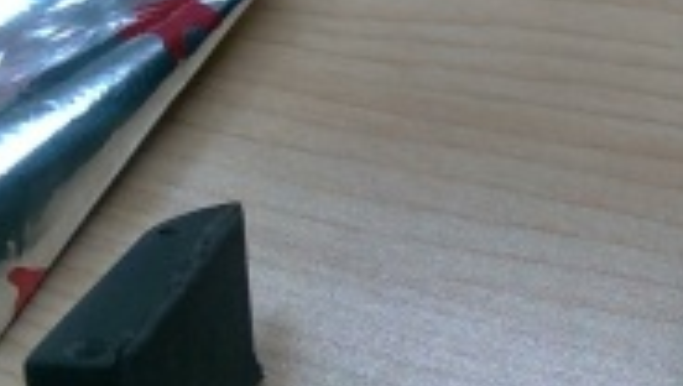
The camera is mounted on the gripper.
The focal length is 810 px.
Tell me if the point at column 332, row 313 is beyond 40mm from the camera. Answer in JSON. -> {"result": true}
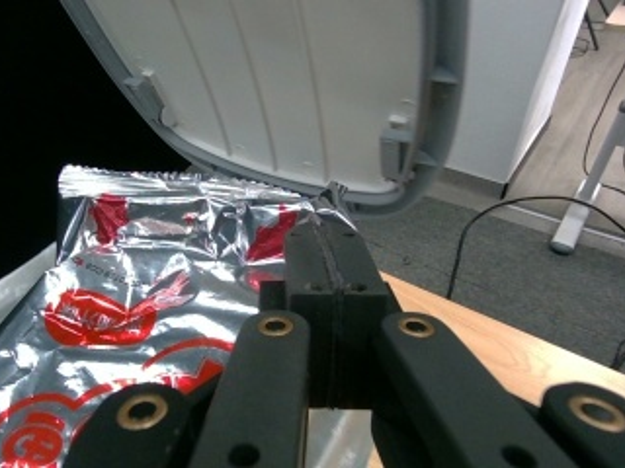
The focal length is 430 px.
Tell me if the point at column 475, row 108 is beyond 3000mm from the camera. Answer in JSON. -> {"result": false}
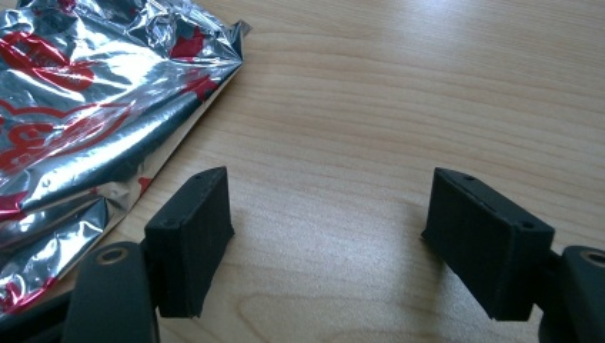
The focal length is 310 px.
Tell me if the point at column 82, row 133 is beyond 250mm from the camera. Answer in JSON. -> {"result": false}
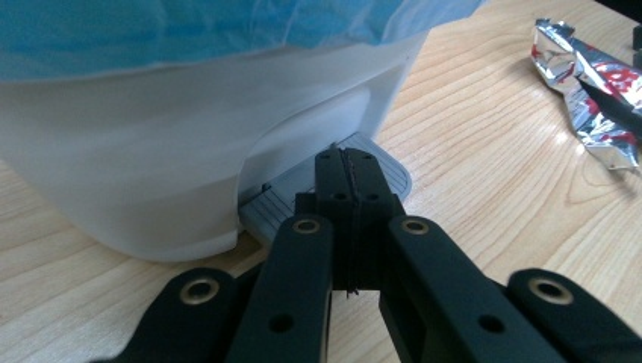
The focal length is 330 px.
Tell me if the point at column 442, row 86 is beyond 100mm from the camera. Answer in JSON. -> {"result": true}
